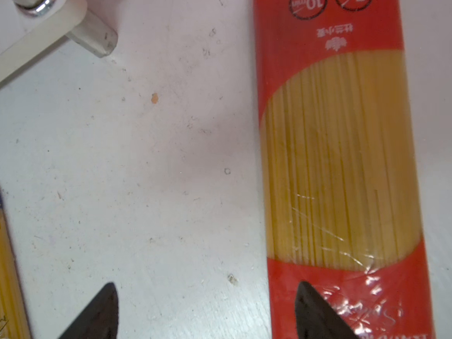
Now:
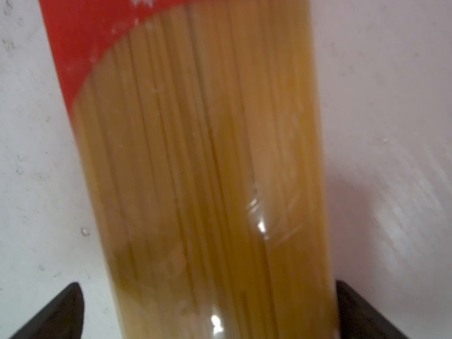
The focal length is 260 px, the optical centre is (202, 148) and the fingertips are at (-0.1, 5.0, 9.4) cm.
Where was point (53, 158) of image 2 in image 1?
[217, 122]
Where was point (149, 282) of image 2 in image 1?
[311, 195]
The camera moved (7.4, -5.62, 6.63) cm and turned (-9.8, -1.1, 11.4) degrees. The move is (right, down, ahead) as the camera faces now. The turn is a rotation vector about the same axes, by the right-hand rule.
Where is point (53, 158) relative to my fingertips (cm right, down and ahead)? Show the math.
Match in image 1: (217, 122)
Lens distortion: small
Without the rotation = (217, 122) rotated by (9.8, 1.1, -11.4) degrees = (212, 73)
Parallax in x = 212 - 53 = 159 px
Pixels from centre = 212 - 202 = 10 px
Depth = (focal length * move right - pixels from centre * move ahead) / parallax = (260 * 7.4 - 10 * 6.63) / 159 = (1924 - 66.3) / 159 = 1857.7 / 159 = 11.7 cm
Right of the camera = (x - centre x) * depth / focal length = (53 - 202) * 11.7 / 260 = -6.7 cm
Down from the camera = (y - centre y) * depth / focal length = (158 - 148) * 11.7 / 260 = 0.5 cm
From the fingertips = (right, down, depth) - fingertips = (-6.7, 0.5, 11.7) - (-0.1, 5.0, 9.4) = (-6.6, -4.5, 2.3) cm
Would closing now pinch that exact spot? no
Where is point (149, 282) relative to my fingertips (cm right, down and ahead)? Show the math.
Match in image 1: (311, 195)
Lens distortion: small
Without the rotation = (311, 195) rotated by (9.8, 1.1, -11.4) degrees = (319, 128)
Parallax in x = 319 - 149 = 170 px
Pixels from centre = 319 - 202 = 117 px
Depth = (focal length * move right - pixels from centre * move ahead) / parallax = (260 * 7.4 - 117 * 6.63) / 170 = (1924 - 775.71) / 170 = 1148.29 / 170 = 6.8 cm
Right of the camera: about -1.4 cm
Down from the camera: about 3.2 cm
From the fingertips = (right, down, depth) - fingertips = (-1.4, 3.2, 6.8) - (-0.1, 5.0, 9.4) = (-1.3, -1.8, -2.6) cm
Would closing now pinch that exact spot? no
